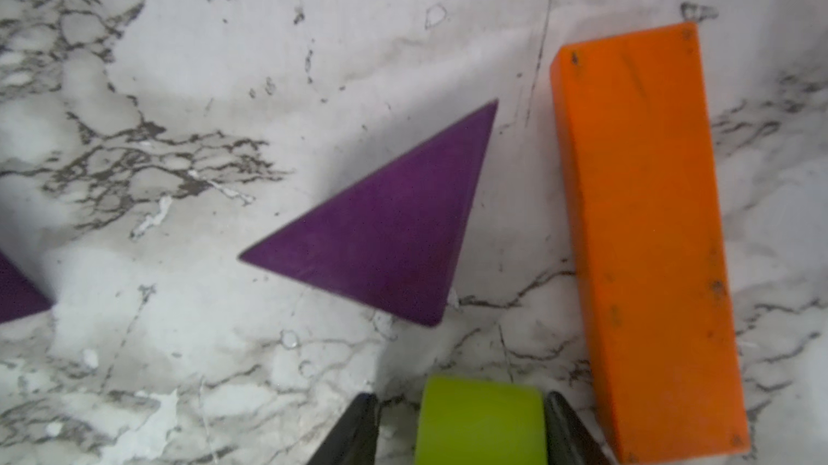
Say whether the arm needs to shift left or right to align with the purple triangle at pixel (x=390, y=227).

left

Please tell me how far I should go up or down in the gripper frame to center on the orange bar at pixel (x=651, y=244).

up: 4.7 centimeters

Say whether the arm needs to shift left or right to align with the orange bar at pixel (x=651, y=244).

right

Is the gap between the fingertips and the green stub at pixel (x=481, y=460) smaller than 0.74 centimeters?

no

